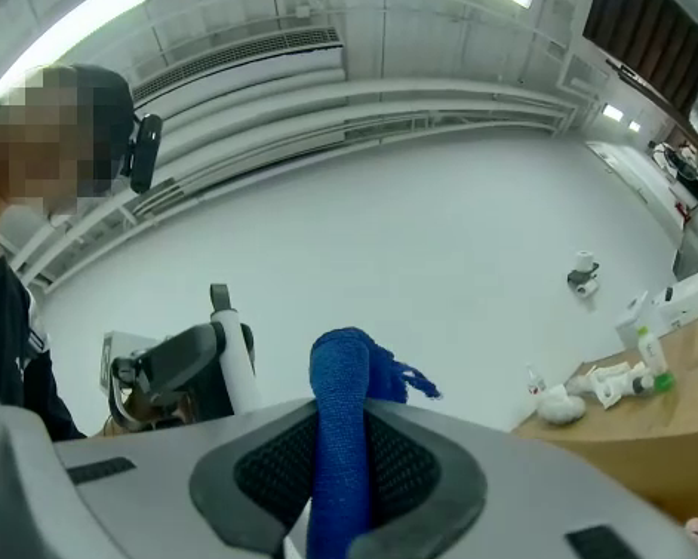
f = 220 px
how far away is the surface at (514, 116) from the camera in this shot
Measure in m. A rough figure will do.
Answer:
1.8
how far away is the surface at (148, 220) from the camera in this shot
Measure in m. A rough figure will do.
Answer:
1.3
how far away is the surface at (271, 144) from the camera in this shot
Measure in m. A rough figure will do.
Answer:
1.4
